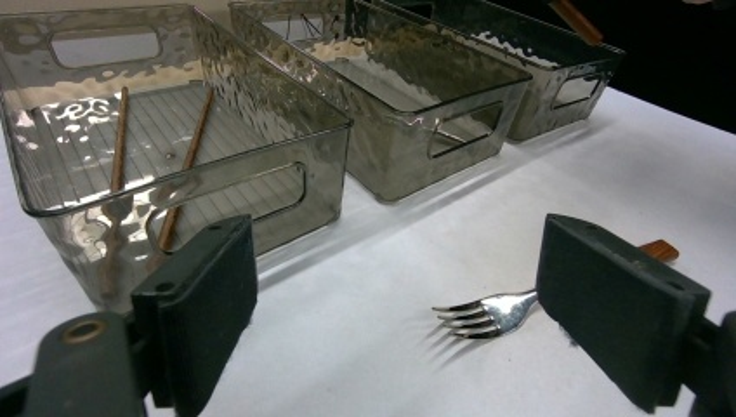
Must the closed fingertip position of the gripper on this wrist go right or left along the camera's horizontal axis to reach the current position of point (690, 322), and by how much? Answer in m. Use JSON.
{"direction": "right", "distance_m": 0.045}

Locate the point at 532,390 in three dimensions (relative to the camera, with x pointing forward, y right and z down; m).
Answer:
(0.187, 0.082, 0.090)

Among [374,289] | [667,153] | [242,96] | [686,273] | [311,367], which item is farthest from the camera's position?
[667,153]

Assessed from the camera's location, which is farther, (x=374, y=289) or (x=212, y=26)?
(x=212, y=26)

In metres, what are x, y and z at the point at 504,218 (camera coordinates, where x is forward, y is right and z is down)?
(0.289, 0.105, 0.007)

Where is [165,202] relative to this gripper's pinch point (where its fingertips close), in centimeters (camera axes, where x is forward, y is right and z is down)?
(5.5, -10.0, -1.1)

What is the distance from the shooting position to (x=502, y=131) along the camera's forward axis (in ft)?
1.088

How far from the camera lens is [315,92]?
238mm

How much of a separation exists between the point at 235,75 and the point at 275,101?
0.069 metres

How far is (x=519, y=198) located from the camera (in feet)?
1.015

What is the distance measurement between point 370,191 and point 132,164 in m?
0.182

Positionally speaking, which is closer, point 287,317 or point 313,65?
point 287,317

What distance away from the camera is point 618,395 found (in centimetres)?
19.0

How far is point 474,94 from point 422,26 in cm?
15.9

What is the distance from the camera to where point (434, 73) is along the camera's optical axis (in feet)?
1.303

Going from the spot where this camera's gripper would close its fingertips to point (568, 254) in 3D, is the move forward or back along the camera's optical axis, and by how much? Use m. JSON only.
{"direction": "back", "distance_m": 0.026}

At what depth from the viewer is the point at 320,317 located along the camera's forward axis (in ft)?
0.676

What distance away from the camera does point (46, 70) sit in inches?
12.59

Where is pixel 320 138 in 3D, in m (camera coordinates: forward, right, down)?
(0.206, -0.026, -0.039)

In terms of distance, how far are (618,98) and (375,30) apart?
34.1 centimetres

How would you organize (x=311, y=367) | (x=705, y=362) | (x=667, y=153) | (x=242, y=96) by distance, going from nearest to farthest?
(x=705, y=362) < (x=311, y=367) < (x=242, y=96) < (x=667, y=153)

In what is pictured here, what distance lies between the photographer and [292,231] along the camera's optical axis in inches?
9.37

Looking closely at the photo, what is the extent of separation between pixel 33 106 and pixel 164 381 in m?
0.384

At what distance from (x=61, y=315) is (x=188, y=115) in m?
0.210

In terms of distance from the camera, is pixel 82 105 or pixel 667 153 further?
pixel 667 153

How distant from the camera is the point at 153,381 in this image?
65mm

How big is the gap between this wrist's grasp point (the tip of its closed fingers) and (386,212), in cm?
16.5
